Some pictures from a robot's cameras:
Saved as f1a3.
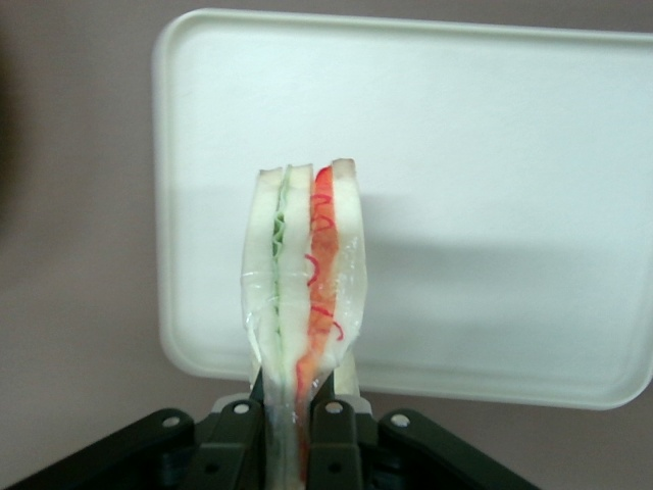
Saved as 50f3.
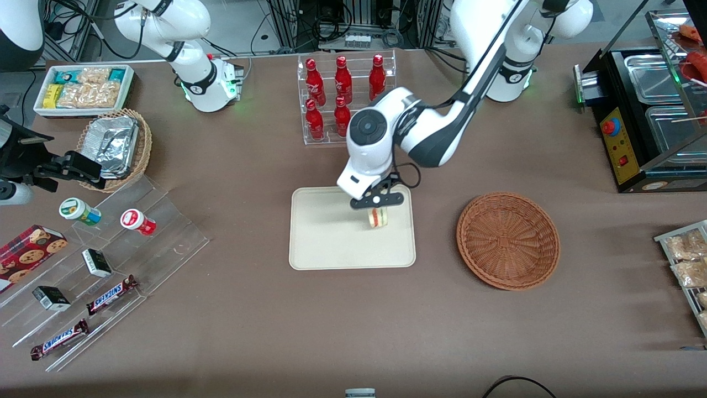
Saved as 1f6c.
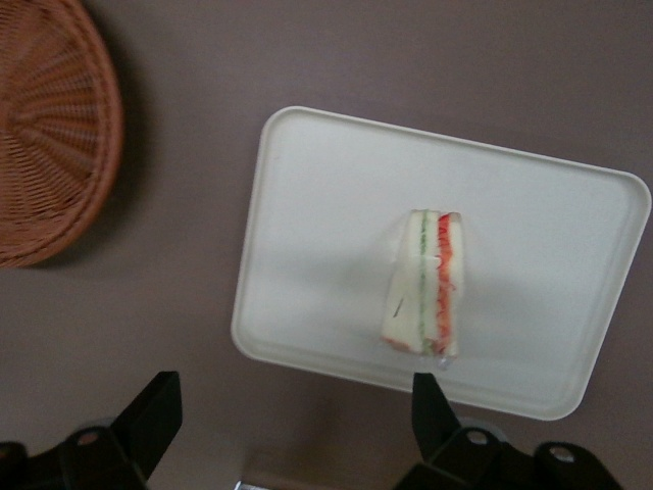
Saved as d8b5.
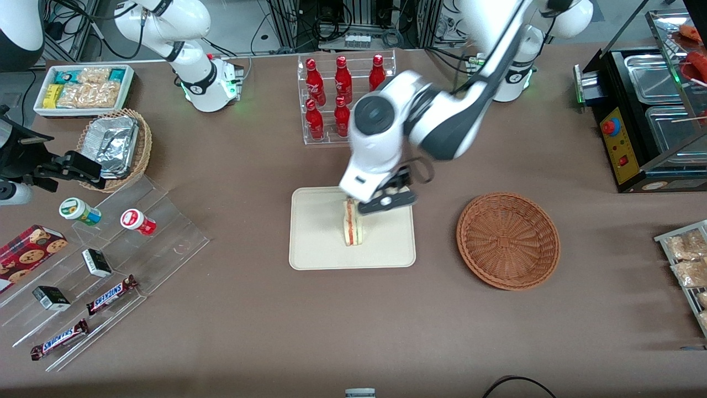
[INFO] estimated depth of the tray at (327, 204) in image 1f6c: 40.0 cm
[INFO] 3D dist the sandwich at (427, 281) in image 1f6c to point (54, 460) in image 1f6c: 35.2 cm
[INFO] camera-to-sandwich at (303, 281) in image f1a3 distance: 13.9 cm
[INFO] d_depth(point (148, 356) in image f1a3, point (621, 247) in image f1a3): 4.3 cm
